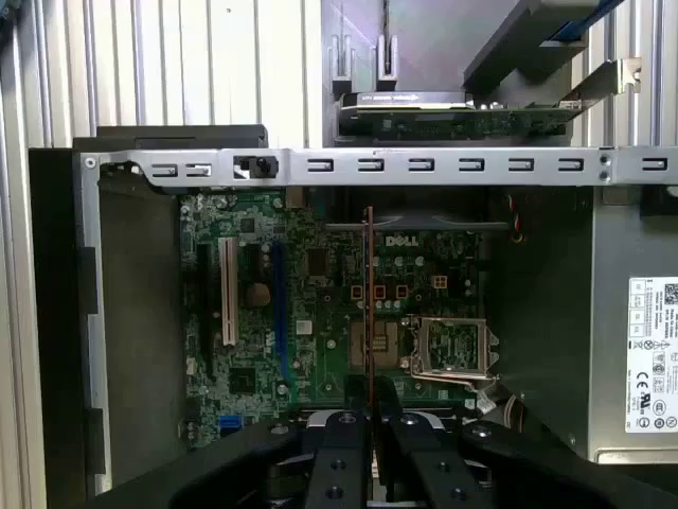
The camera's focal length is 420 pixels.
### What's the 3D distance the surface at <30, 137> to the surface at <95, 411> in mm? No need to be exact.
276

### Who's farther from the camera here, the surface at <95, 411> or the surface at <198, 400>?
surface at <198, 400>

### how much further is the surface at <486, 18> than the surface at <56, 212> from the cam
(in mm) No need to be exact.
150

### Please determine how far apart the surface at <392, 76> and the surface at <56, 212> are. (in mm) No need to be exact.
245

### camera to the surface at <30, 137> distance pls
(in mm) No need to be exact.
350

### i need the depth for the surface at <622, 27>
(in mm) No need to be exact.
345

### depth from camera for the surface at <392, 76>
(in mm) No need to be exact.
320

